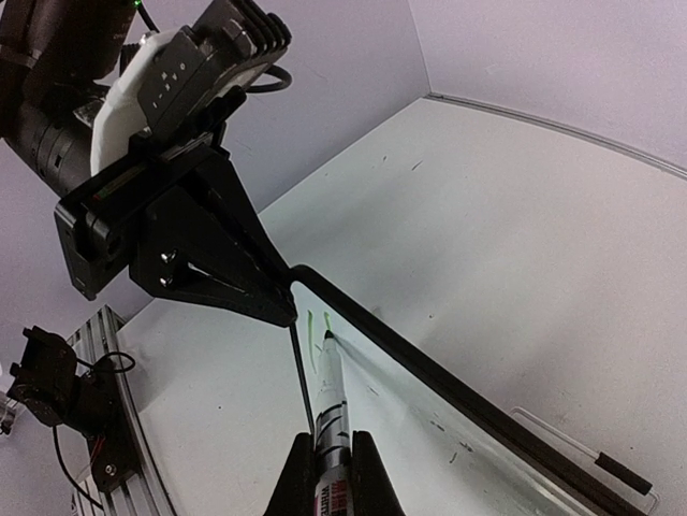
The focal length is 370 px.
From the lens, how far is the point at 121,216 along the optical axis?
0.407 ft

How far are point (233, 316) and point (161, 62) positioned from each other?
38.7 cm

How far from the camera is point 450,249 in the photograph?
1.330 ft

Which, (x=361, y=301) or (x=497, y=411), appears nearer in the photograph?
(x=497, y=411)

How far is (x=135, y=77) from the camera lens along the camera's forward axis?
3.84 inches

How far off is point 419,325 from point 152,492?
1.088 feet

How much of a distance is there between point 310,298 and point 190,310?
15.50 inches

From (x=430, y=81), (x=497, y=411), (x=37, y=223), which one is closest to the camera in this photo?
(x=497, y=411)

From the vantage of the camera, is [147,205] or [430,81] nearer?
[147,205]

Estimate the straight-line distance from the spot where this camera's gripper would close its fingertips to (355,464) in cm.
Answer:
1.4

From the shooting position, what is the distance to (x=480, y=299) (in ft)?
1.15

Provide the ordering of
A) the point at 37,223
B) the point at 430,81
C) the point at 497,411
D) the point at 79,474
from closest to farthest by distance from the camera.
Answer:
the point at 497,411 < the point at 79,474 < the point at 37,223 < the point at 430,81

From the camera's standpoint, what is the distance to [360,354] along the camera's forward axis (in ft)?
0.42

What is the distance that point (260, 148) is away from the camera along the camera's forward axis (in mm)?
562

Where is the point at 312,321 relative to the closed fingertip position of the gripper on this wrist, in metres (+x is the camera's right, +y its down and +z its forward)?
(-0.012, -0.025, 0.058)

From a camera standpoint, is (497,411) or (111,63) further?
(111,63)

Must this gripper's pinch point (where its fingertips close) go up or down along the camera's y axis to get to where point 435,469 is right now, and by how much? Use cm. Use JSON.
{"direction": "down", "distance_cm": 2.6}

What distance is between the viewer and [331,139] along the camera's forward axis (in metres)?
0.63

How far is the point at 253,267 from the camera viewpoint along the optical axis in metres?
0.15

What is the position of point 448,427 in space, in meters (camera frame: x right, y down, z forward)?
(0.034, 0.050, 0.099)

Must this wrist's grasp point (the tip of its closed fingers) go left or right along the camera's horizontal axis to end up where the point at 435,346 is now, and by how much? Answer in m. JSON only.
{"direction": "right", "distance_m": 0.092}

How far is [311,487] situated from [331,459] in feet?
0.04

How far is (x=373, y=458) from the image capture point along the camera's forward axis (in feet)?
0.27

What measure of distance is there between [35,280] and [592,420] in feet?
2.26

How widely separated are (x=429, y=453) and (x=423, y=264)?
0.988 ft

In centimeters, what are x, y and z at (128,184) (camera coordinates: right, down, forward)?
(-8.4, -3.0, 13.2)

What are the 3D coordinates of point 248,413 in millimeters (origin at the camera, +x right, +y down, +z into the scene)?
(-89, 157, 349)
